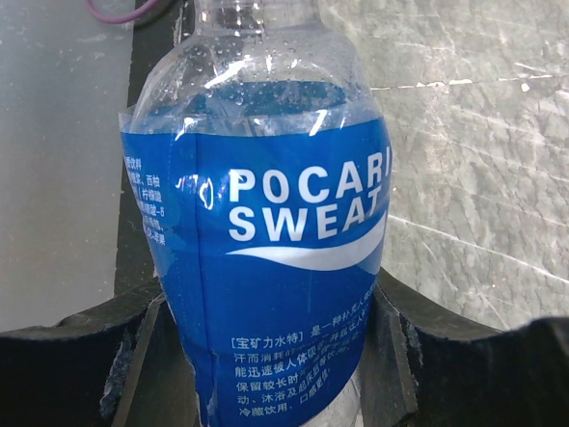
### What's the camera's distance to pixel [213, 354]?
0.08 m

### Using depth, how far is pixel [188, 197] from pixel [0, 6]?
0.57 m

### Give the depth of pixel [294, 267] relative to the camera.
0.07 m

